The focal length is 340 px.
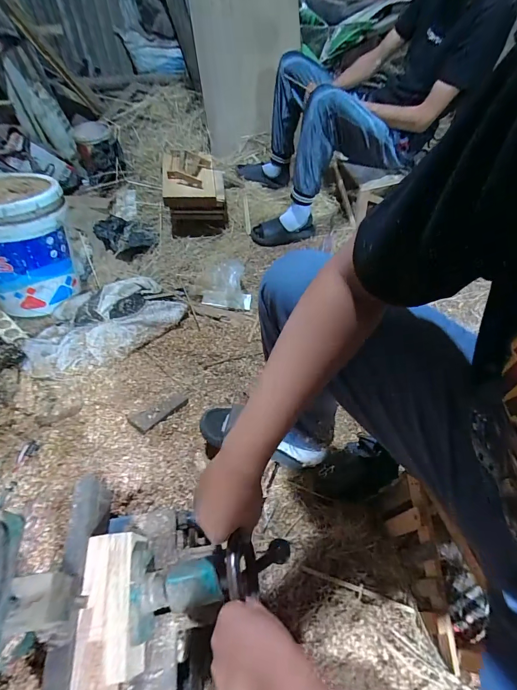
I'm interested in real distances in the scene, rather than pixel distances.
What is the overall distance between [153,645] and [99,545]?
0.498ft

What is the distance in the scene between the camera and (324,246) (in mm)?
1309

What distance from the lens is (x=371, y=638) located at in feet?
2.02

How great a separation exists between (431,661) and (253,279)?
1.04 meters

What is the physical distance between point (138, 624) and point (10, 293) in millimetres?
932

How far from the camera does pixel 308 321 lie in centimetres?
36.2

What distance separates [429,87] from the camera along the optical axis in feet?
3.79

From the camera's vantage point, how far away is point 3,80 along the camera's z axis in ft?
4.43

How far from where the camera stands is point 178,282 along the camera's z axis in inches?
45.78

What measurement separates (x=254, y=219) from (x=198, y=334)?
646 mm

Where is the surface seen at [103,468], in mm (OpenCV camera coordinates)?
(-302, 240, 653)

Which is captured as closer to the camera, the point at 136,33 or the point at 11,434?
the point at 11,434

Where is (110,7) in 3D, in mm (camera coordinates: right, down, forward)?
(-727, -1655, 1647)

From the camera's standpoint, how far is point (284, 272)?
46.1 centimetres

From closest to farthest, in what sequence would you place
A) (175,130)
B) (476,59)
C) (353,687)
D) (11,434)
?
(353,687) < (11,434) < (476,59) < (175,130)

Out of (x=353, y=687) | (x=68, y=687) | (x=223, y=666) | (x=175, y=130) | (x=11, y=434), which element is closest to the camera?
(x=223, y=666)

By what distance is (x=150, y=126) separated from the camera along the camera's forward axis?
163.7 centimetres

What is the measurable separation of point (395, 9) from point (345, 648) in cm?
255.4

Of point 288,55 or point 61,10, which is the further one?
point 61,10

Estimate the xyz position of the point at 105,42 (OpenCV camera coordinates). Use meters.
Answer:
(-0.794, -1.573, 1.745)

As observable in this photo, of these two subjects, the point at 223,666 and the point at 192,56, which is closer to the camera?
the point at 223,666

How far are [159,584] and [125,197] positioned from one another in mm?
1417

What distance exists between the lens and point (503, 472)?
0.27m
